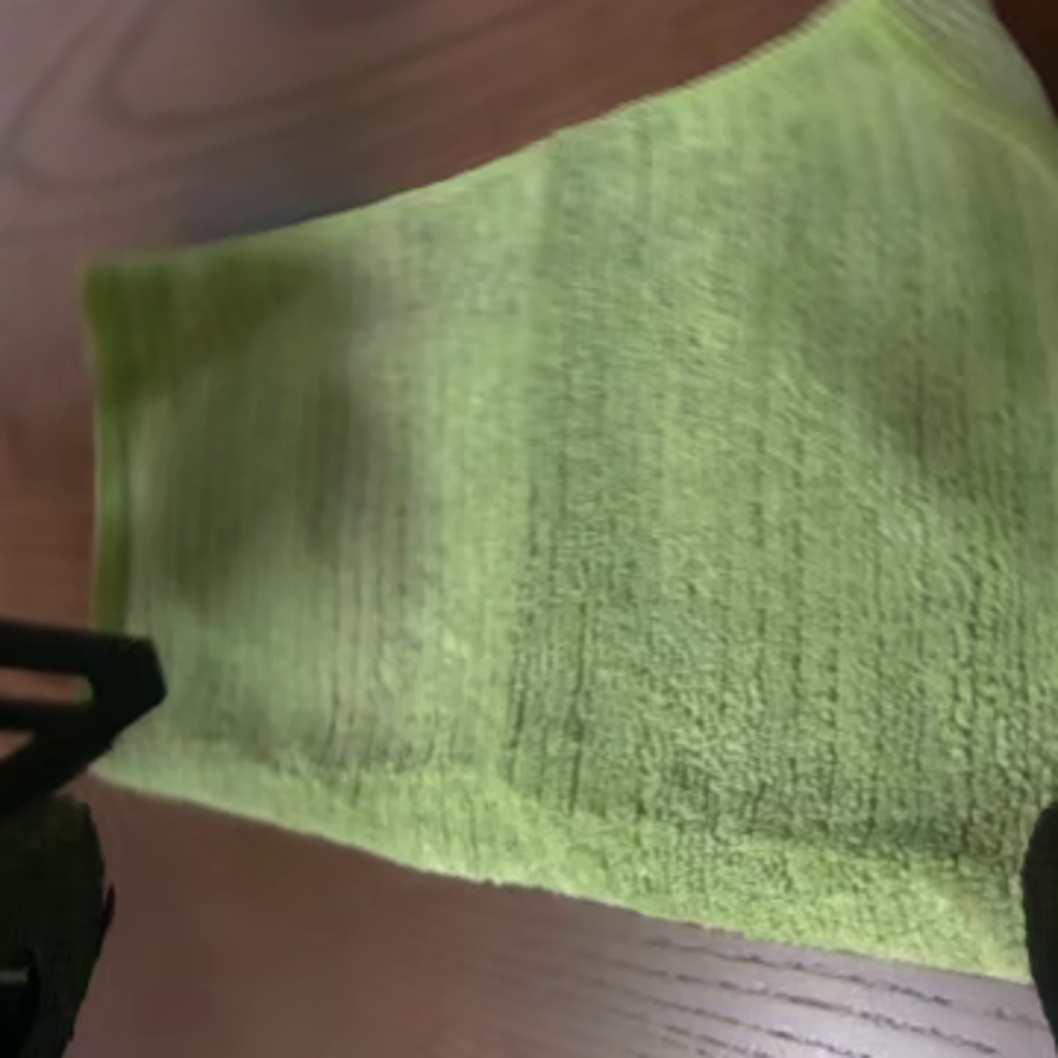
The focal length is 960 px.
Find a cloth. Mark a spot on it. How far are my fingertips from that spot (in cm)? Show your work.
Where the fingertips would meet: at (547, 875), depth ≈ 9.5 cm
Cloth: at (653, 545), depth ≈ 19.4 cm
Ahead = object depth - fingertip depth = 19.4 - 9.5 = 9.9 cm
Right of the fingertips ≈ 2.1 cm
Down from the fingertips ≈ -3.1 cm
Total distance = √(ahead² + right² + down²) = √(9.9² + 2.1² + (-3.1)²) = 10.6 cm
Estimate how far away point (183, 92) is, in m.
0.326
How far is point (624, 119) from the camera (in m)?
0.210
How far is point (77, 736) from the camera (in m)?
0.196
